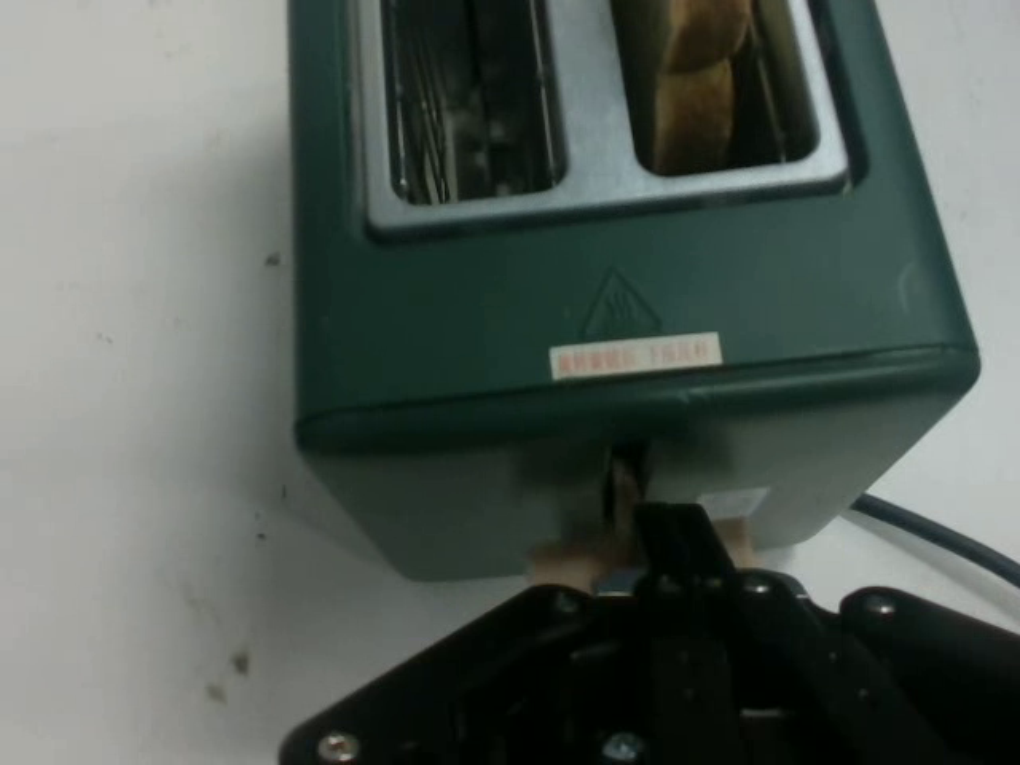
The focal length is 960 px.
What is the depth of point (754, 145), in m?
0.216
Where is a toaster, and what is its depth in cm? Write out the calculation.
Position in the image: (533, 311)
Edge pixels: (296, 291), (954, 280)
Span in pixels = √((954 - 296)² + (291 - 280)²) = 658 px
Actual span ≈ 12.4 cm
Depth = focal length × actual span / span in pixels = 960 × 12.4 / 658 = 18.1 cm
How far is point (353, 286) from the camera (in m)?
0.184
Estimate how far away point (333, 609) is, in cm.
32.3
